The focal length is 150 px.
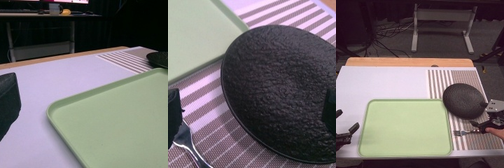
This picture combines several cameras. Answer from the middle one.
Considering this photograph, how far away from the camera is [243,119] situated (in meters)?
0.17

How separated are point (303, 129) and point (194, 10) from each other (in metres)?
0.26

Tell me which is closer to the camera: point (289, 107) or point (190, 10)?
point (289, 107)

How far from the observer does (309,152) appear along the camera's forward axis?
0.561ft

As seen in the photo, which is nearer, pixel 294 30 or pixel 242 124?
pixel 242 124

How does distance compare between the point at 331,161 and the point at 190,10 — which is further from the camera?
the point at 190,10

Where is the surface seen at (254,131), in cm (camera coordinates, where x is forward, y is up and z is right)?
(16.3, -5.1, 0.2)

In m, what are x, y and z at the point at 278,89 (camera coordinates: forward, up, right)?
(0.214, -0.007, 0.037)

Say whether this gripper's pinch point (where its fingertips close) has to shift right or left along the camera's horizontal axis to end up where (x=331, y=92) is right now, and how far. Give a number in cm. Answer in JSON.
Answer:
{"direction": "right", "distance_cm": 4.4}

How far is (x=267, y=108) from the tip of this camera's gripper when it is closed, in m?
0.09

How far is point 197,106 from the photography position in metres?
0.18

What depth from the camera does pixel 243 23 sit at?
259mm

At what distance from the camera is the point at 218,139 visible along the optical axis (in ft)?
0.56

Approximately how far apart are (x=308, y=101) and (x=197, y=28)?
205 mm

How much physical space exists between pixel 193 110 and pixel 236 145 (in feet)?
0.22

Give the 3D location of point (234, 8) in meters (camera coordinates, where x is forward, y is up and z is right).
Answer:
(0.298, 0.150, -0.036)

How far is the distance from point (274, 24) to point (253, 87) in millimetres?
161

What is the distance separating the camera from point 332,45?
0.27 metres

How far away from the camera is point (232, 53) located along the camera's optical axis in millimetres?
211

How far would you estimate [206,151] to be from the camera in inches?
6.36

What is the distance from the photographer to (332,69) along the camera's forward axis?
9.81 inches

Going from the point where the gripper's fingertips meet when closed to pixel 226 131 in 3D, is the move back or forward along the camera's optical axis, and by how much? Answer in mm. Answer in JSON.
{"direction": "forward", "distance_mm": 64}

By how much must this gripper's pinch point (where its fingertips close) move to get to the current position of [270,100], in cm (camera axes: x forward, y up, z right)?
(8.8, -1.5, 2.5)

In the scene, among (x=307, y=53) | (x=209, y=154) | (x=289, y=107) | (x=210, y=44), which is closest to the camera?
(x=209, y=154)

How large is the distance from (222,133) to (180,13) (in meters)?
0.22

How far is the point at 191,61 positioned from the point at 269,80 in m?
0.11

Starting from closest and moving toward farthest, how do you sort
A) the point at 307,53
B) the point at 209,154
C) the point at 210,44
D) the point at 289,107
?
1. the point at 209,154
2. the point at 289,107
3. the point at 210,44
4. the point at 307,53
